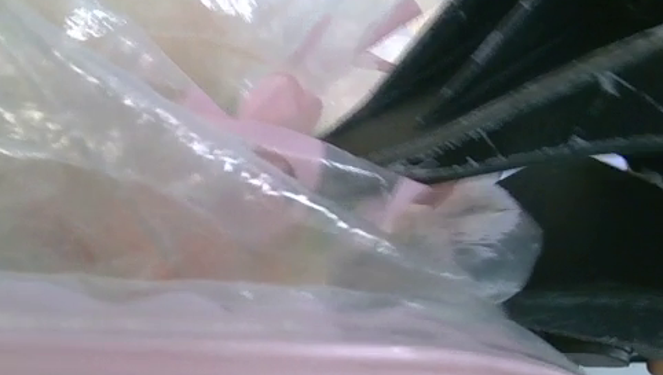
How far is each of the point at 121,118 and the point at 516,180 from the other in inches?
3.83

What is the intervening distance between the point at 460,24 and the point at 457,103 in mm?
25

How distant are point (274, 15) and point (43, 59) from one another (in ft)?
0.295

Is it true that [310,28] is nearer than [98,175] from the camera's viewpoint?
No

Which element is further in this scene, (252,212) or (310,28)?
(310,28)

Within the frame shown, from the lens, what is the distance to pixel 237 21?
0.671ft

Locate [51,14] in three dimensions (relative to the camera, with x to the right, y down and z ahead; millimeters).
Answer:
(-77, -48, 161)

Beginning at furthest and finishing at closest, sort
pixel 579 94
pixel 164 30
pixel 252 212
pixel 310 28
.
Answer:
pixel 310 28 → pixel 164 30 → pixel 252 212 → pixel 579 94

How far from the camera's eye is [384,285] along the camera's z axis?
123 millimetres

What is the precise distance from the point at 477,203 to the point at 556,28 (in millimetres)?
38

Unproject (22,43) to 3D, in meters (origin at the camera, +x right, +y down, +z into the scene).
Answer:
(-0.078, -0.036, 0.145)

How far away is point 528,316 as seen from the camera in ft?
0.422

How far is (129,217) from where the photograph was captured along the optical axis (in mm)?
138

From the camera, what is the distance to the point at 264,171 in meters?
0.127

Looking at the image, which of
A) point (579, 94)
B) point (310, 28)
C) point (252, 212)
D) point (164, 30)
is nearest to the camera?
point (579, 94)

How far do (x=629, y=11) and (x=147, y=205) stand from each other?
10.6 cm

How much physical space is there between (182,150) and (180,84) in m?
0.051

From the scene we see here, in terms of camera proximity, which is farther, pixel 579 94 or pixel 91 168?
pixel 91 168

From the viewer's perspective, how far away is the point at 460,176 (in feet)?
0.390

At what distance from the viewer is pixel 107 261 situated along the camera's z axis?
142mm

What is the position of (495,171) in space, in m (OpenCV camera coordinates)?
(0.030, -0.003, 0.116)

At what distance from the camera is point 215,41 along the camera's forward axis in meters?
0.196

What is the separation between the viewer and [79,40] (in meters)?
0.161
